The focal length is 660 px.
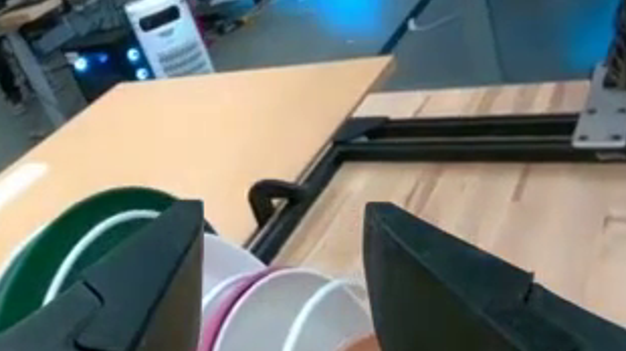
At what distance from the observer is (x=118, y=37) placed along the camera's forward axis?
10.721 ft

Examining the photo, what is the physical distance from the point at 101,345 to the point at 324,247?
2.299ft

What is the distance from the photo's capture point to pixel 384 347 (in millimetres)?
100

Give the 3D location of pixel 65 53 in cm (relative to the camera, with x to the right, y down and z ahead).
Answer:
(-135.4, -66.5, 340.1)

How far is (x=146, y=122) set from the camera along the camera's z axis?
1284mm

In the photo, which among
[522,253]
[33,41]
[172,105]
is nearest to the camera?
[522,253]

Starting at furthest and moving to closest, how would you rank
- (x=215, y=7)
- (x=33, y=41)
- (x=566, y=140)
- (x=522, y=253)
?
(x=215, y=7)
(x=33, y=41)
(x=566, y=140)
(x=522, y=253)

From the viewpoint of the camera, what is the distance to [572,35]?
113.49 inches

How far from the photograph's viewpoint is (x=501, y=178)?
0.77 meters

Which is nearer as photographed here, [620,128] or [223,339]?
[223,339]

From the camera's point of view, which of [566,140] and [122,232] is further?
[566,140]

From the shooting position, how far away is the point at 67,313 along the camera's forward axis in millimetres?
66

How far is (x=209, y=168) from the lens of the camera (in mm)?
1026

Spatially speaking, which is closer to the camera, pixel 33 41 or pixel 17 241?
pixel 17 241

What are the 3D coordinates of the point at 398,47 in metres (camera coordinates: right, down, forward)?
(0.420, -0.647, 3.324)

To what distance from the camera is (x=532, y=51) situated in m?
2.87

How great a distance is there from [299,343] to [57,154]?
106.1 centimetres

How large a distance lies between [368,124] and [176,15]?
1.07 m

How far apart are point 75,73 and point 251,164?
2.80 metres

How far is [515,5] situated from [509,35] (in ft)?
1.19

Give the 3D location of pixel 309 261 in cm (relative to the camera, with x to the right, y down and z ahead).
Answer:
(-0.6, 9.4, 74.3)

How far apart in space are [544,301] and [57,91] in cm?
378.4

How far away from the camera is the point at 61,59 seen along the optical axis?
348.9 centimetres
